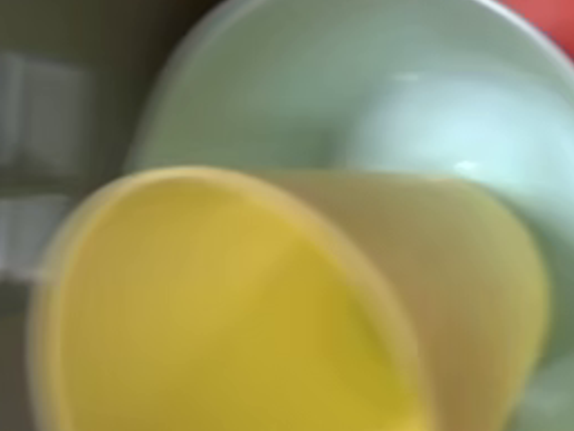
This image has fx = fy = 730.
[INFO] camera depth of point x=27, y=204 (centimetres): 18
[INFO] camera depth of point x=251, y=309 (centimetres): 15
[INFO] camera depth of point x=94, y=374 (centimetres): 13
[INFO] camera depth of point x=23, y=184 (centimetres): 17
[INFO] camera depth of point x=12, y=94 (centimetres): 16
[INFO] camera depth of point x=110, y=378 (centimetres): 13
